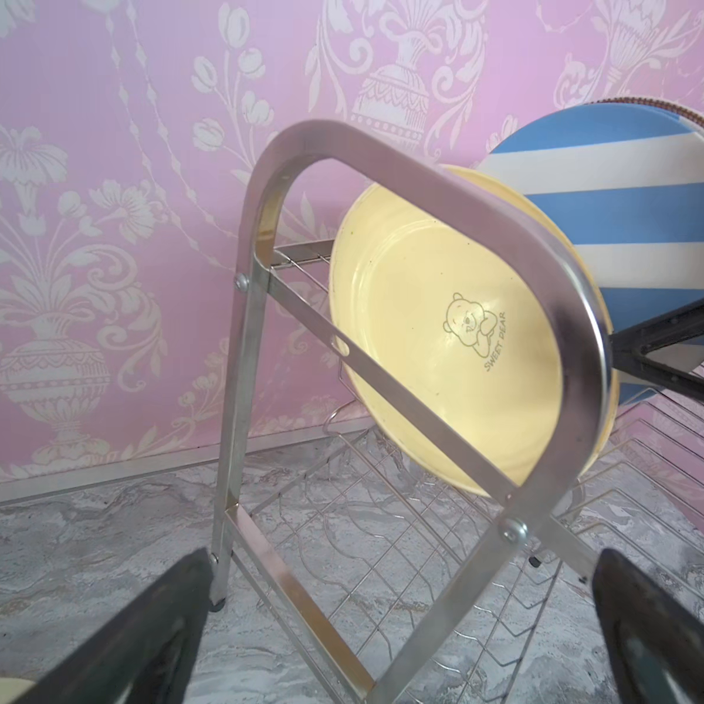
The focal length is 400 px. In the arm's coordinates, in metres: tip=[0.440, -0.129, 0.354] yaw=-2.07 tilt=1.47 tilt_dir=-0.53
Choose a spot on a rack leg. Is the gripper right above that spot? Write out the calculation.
Rack leg: at (247, 318)
Spot straight below the gripper: below the image
Error right in the image ~ -0.070 m
Error up in the image ~ 0.119 m
Image right, in the arm's axes = (cos(yaw), sin(yaw)) = (cos(-2.07), sin(-2.07)) = (-0.479, -0.878)
Image up, in the arm's axes = (-sin(yaw), cos(yaw)) = (0.878, -0.479)
Move = error right * image right + error up * image up = -0.070 * (-0.479, -0.878) + 0.119 * (0.878, -0.479) = (0.138, 0.004) m
Target = tip + move = (0.440, -0.129) + (0.138, 0.004) = (0.578, -0.125) m
Length of the move = sqrt(0.138**2 + 0.004**2) = 0.138 m
Lined up (within 0.02 m)? 0.138 >= 0.02, so no
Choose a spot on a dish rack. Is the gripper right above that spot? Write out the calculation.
Dish rack: at (403, 575)
Spot straight below the gripper: below the image
Error right in the image ~ 0.118 m
Error up in the image ~ 0.197 m
Image right, in the arm's axes = (cos(yaw), sin(yaw)) = (cos(-2.07), sin(-2.07)) = (-0.479, -0.878)
Image up, in the arm's axes = (-sin(yaw), cos(yaw)) = (0.878, -0.479)
Move = error right * image right + error up * image up = 0.118 * (-0.479, -0.878) + 0.197 * (0.878, -0.479) = (0.116, -0.198) m
Target = tip + move = (0.440, -0.129) + (0.116, -0.198) = (0.556, -0.327) m
Length of the move = sqrt(0.116**2 + (-0.198)**2) = 0.229 m
Lined up (within 0.02 m)? 0.229 >= 0.02, so no
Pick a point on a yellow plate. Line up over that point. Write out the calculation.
Yellow plate: at (427, 299)
Spot straight below the gripper: below the image
Error right in the image ~ 0.023 m
Error up in the image ~ 0.171 m
Image right, in the arm's axes = (cos(yaw), sin(yaw)) = (cos(-2.07), sin(-2.07)) = (-0.479, -0.878)
Image up, in the arm's axes = (-sin(yaw), cos(yaw)) = (0.878, -0.479)
Move = error right * image right + error up * image up = 0.023 * (-0.479, -0.878) + 0.171 * (0.878, -0.479) = (0.139, -0.102) m
Target = tip + move = (0.440, -0.129) + (0.139, -0.102) = (0.579, -0.231) m
Length of the move = sqrt(0.139**2 + (-0.102)**2) = 0.172 m
Lined up to begin with (within 0.02 m)? 0.172 >= 0.02, so no
